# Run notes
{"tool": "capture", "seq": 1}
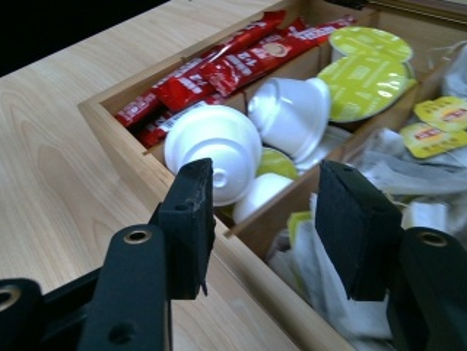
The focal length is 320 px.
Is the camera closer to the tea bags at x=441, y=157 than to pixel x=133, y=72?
yep

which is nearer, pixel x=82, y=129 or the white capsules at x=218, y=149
the white capsules at x=218, y=149

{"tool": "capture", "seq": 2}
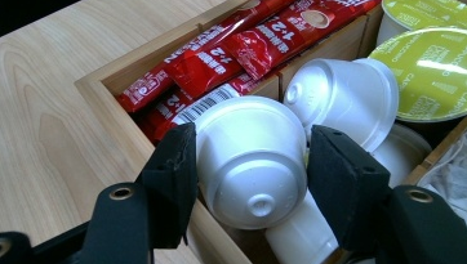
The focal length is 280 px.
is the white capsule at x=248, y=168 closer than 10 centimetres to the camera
yep

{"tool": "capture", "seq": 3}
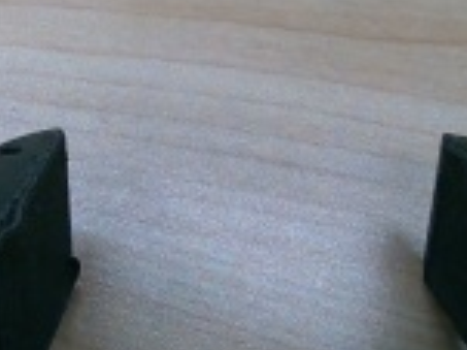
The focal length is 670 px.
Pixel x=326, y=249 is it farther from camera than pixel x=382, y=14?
nope

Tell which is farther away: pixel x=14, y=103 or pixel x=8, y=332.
pixel x=14, y=103

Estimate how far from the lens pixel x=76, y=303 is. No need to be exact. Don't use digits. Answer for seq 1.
seven centimetres

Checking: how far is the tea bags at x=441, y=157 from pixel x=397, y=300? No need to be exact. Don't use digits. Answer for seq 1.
twelve centimetres

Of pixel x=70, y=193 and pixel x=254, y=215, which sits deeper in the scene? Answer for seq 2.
pixel x=70, y=193

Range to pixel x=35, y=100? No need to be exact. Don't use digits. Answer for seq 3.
twelve centimetres

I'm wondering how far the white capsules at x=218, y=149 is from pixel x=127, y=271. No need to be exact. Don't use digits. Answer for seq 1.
ten centimetres

